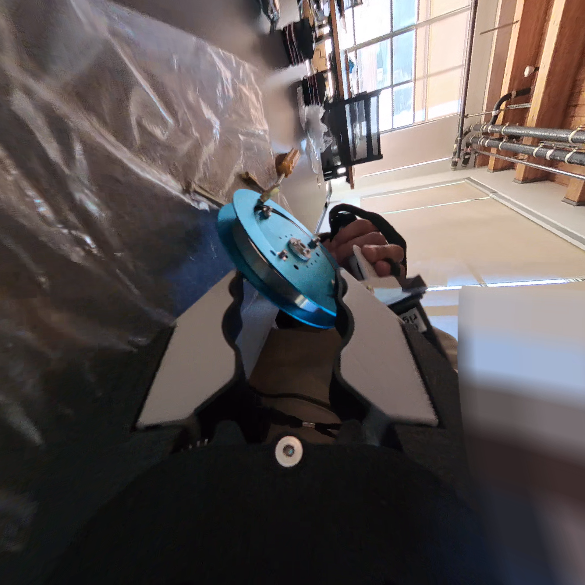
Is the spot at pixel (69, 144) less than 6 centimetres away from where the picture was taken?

No

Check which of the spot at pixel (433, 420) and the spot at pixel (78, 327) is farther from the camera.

The spot at pixel (78, 327)

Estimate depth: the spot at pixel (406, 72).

471.1 centimetres

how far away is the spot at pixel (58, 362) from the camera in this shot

8.1 centimetres

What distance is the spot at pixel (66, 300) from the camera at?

8.4 centimetres

